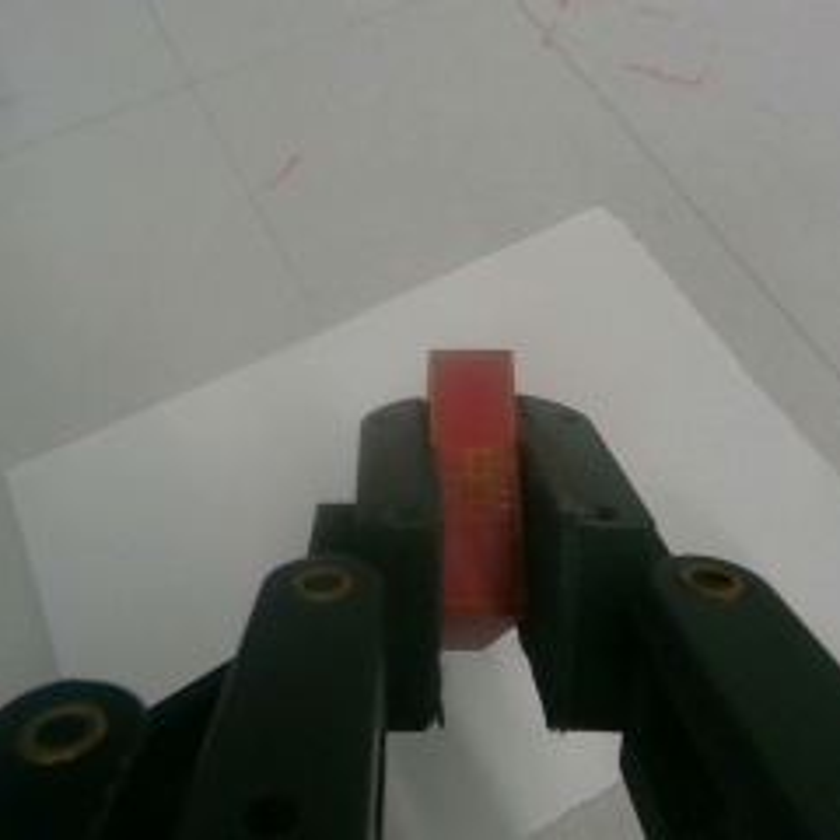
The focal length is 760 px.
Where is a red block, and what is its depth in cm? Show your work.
Position in the image: (470, 376)
Edges: (468, 353), (487, 642)
Span in the image = sqrt((487 - 468)**2 + (642 - 353)**2) = 290 px
Physical span ~ 3.8 cm
Depth = focal length * physical span / span in the image = 760 * 3.8 / 290 = 10.0 cm
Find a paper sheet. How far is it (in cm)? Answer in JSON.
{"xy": [169, 505], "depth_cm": 15.1}
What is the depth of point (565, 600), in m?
0.076
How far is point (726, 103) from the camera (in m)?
0.192
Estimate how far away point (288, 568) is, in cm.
7.3
